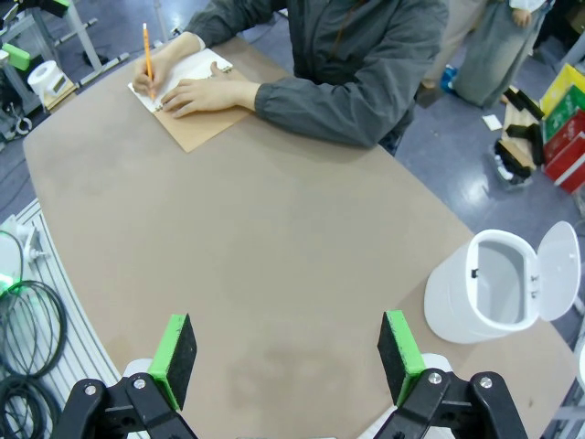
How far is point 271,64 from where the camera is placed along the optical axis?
2.278ft

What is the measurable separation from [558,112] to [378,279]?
2298 millimetres

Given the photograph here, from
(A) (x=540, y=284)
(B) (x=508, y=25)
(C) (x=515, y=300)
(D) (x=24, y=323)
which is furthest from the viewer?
(B) (x=508, y=25)

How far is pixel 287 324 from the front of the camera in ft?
1.527

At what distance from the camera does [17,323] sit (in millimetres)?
562

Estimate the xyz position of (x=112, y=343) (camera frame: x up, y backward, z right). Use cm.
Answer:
(-18.0, -44.0, -27.7)

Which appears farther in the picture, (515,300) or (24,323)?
(24,323)

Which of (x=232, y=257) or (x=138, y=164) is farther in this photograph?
(x=138, y=164)

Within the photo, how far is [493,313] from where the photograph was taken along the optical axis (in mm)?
451

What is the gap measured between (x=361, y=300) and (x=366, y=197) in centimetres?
17.8

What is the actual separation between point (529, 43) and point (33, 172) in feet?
7.305

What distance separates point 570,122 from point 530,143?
350 millimetres

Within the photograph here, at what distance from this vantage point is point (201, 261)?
19.70 inches

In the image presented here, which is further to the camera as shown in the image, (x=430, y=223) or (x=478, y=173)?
(x=478, y=173)

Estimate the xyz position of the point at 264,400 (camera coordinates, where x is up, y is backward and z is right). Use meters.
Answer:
(-0.241, -0.418, -0.038)

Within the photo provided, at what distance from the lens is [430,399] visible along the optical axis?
0.261 feet

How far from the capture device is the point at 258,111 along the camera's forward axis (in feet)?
1.920

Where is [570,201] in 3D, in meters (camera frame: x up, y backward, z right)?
(0.166, -1.657, 1.865)

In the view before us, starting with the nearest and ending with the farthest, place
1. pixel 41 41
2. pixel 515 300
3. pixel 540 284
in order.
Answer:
pixel 540 284 < pixel 515 300 < pixel 41 41

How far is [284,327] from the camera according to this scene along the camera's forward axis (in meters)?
0.463

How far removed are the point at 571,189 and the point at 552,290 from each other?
80.84 inches

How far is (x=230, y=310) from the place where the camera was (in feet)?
1.544

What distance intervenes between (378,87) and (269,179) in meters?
0.249
